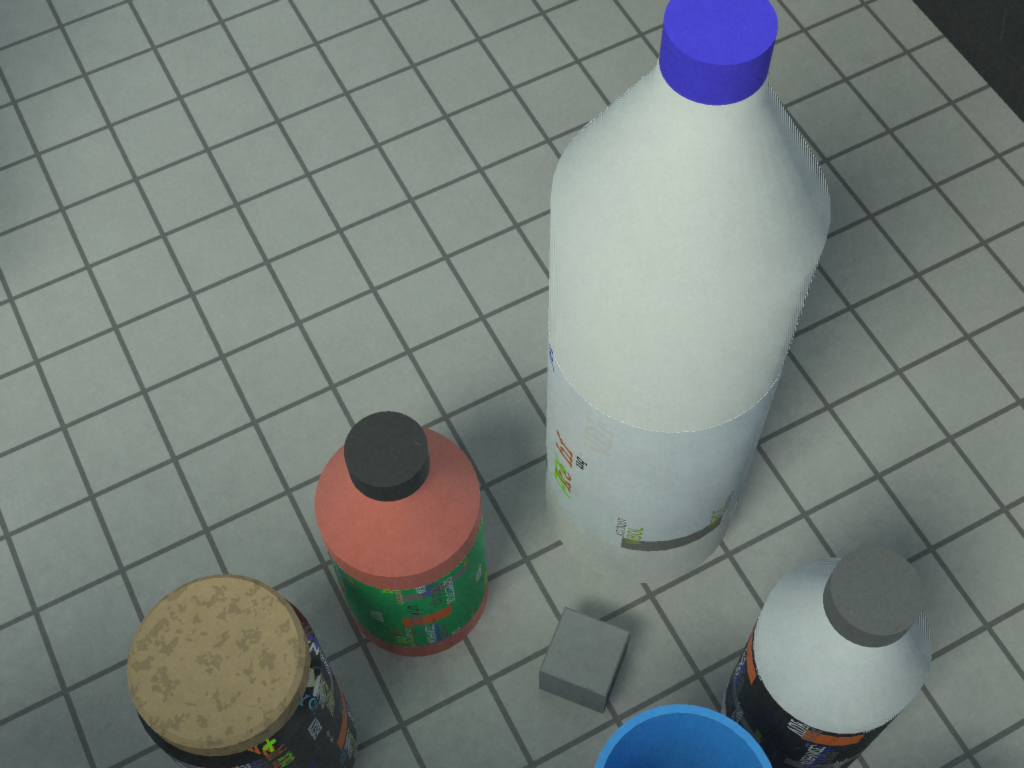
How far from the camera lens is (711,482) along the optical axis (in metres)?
0.516

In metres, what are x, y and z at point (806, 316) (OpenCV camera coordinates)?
(0.148, -0.034, 0.669)

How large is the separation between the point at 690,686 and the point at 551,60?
0.362m

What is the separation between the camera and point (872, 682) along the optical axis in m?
0.449

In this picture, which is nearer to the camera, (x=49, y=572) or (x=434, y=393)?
(x=49, y=572)

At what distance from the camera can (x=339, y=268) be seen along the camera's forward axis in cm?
68.7

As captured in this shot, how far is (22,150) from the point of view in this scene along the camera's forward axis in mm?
726

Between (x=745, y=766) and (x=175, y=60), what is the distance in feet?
1.658

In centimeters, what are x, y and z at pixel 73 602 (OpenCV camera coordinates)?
(-19.9, 9.9, 60.4)

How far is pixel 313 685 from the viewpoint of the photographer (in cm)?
46.5

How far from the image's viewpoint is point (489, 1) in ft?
2.535

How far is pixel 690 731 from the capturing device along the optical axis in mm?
485

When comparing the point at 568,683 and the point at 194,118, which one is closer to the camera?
the point at 568,683

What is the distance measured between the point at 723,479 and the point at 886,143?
286 millimetres

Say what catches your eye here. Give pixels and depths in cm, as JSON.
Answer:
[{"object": "cube", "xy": [583, 660], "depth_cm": 55.7}]

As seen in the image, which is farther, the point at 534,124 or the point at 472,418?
the point at 534,124

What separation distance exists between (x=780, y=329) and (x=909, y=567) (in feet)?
0.292

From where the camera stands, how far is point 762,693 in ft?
1.605
